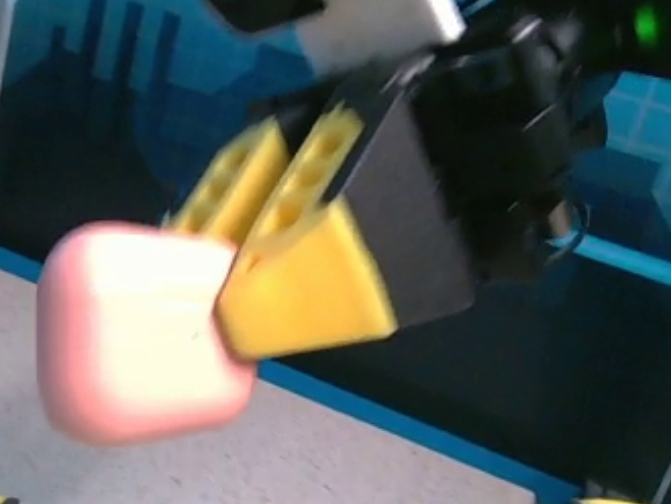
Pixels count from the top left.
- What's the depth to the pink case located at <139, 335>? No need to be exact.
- 16 centimeters
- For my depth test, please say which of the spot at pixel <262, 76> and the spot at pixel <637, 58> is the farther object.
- The spot at pixel <262, 76>
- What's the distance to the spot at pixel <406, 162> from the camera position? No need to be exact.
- 20 centimeters
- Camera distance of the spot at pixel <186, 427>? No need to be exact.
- 17 centimeters
